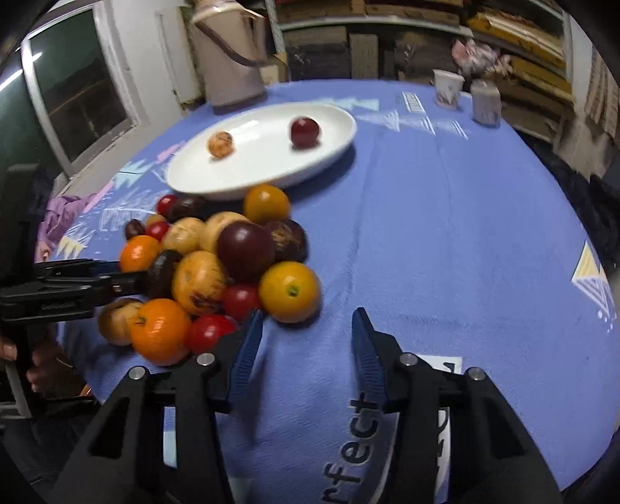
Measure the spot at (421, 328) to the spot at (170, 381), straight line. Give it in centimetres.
13.8
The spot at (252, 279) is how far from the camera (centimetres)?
14.8
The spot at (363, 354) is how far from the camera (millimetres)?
100
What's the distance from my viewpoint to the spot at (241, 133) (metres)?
0.355
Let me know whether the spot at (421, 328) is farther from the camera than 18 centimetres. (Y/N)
N.
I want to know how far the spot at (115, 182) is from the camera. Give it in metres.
0.378
